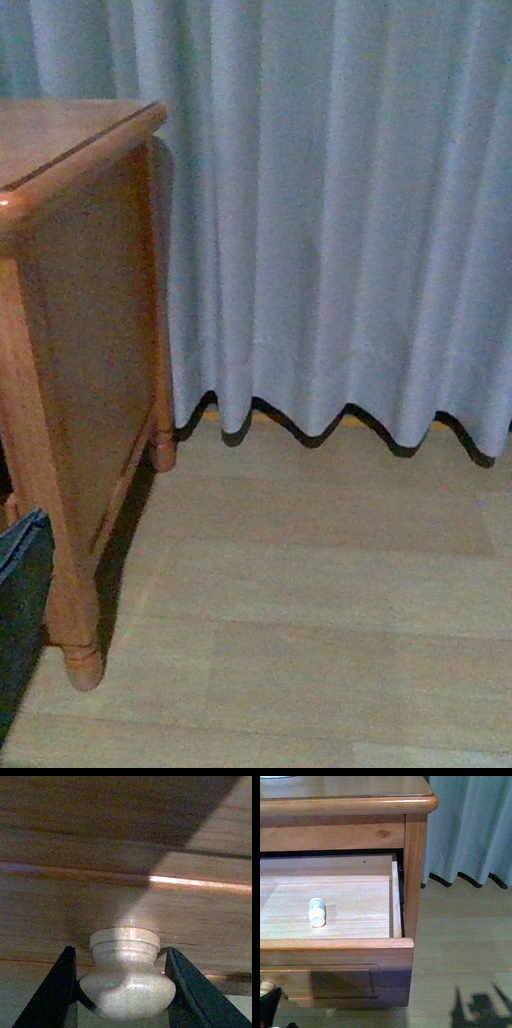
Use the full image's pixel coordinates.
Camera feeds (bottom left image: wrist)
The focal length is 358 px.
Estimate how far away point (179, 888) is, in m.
0.07
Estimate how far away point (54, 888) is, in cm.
7.2
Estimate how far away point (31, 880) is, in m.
0.07
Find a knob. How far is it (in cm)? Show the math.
Location: (125, 976)
Endpoints: (108, 929), (138, 1019)
Size in pixels = √((138 − 108)² + (1019 − 929)²) = 95 px
True size ≈ 2.2 cm
Distance from the camera = focal length × true size / size in pixels = 358 × 2.2 / 95 = 8.3 cm
